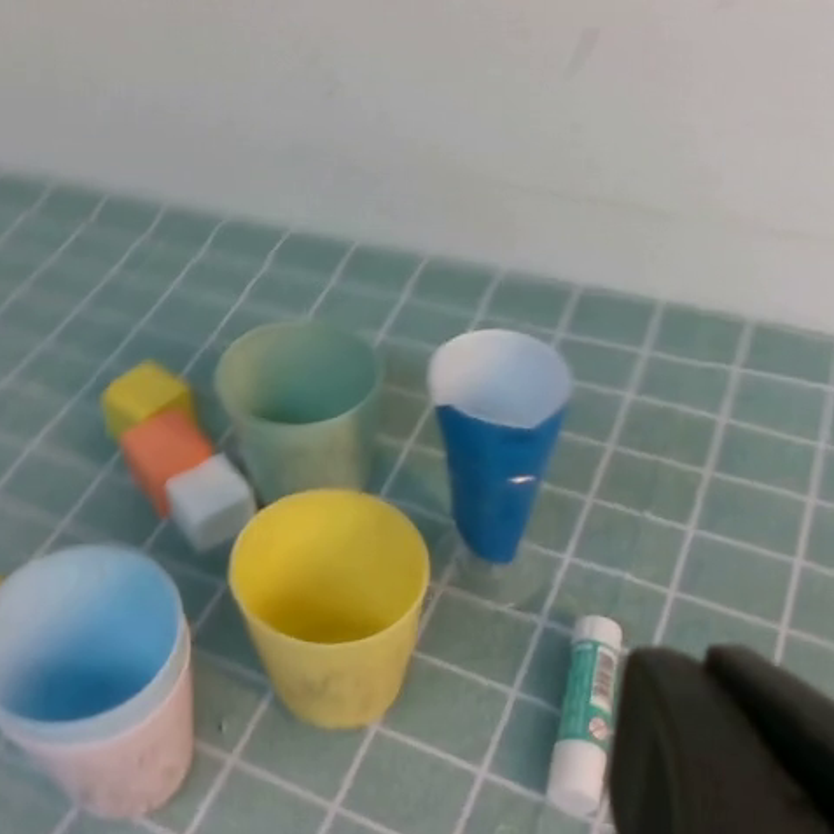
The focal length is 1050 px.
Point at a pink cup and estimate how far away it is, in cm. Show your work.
Position in the image: (135, 754)
Edge pixels: (80, 546), (80, 803)
Size in pixels = 803 - 546 = 257 px
True size ≈ 10.2 cm
Distance from the camera = focal length · true size / size in pixels = 1050 · 10.2 / 257 = 41.7 cm
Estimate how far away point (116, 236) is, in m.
0.749
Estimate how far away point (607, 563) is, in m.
0.514
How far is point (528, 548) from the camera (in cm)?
52.4
